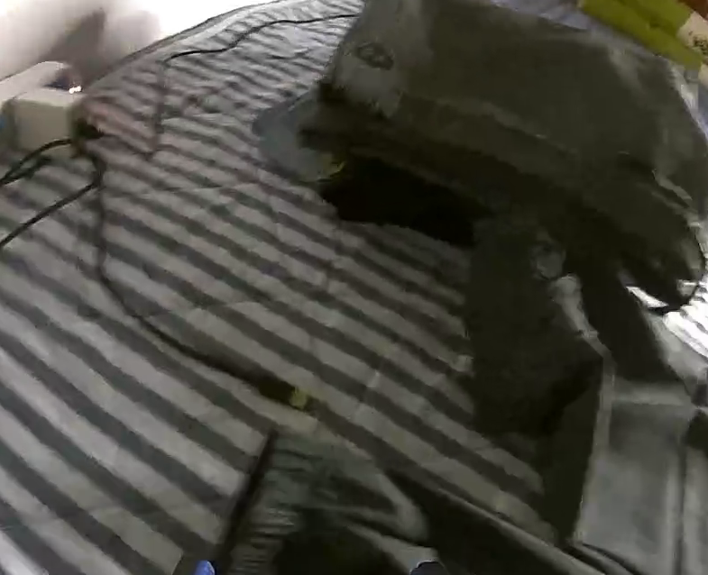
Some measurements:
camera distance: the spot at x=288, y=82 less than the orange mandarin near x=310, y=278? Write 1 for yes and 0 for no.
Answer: no orange mandarin visible
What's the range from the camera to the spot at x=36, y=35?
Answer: roughly 15.6 inches
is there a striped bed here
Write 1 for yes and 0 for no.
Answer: 1
